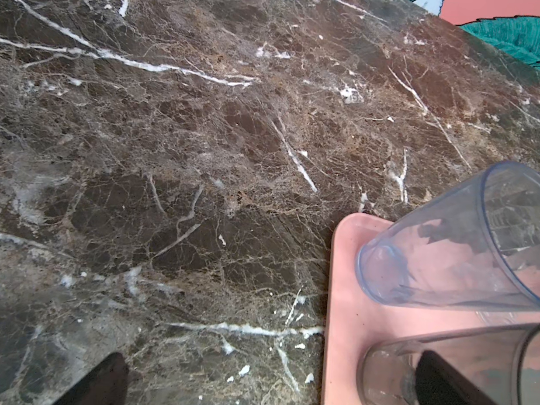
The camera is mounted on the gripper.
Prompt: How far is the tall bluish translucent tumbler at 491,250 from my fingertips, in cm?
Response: 13.3 centimetres

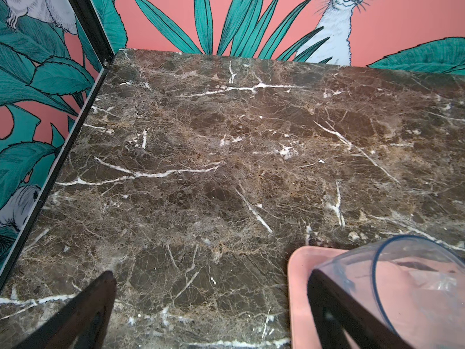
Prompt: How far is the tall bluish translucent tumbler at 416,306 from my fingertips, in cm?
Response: 22.2 centimetres

